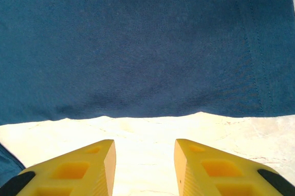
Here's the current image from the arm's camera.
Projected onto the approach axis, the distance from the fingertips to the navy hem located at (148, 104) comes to 7.7 cm.
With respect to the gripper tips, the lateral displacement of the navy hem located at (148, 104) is 0.5 cm to the right.
